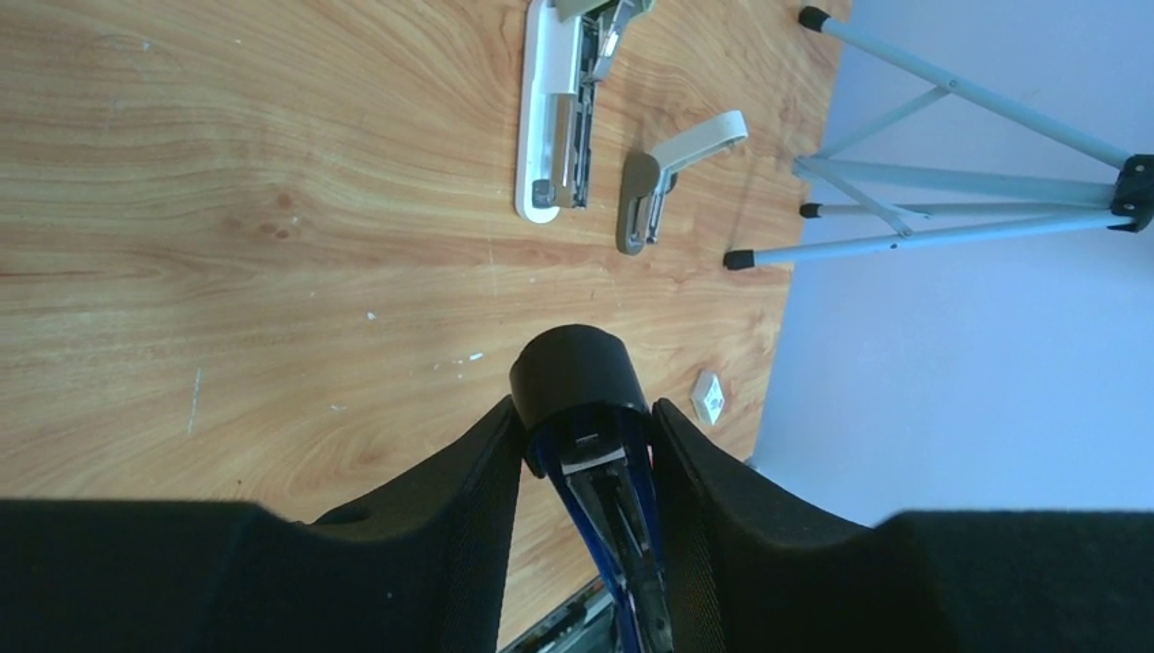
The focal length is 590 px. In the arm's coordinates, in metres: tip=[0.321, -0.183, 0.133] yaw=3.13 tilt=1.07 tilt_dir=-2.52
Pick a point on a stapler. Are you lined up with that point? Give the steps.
Stapler: pixel (574, 27)
Going straight down, the gripper lands at: (303, 315)
Error right in the picture ≈ 0.127 m
Error up in the picture ≈ 0.111 m
Picture right, in the arm's axes = (cos(yaw), sin(yaw)) = (cos(3.13), sin(3.13)) = (-1.000, 0.012)
Picture up, in the arm's axes = (-sin(yaw), cos(yaw)) = (-0.012, -1.000)
Move = error right × picture right + error up × picture up = 0.127 × (-1.000, 0.012) + 0.111 × (-0.012, -1.000) = (-0.128, -0.109) m
New position = tip + move = (0.321, -0.183) + (-0.128, -0.109) = (0.193, -0.292) m
Distance to move = √((-0.128)² + (-0.109)²) = 0.168 m
Lined up (within 0.02 m)? 0.168 ≥ 0.02, so no
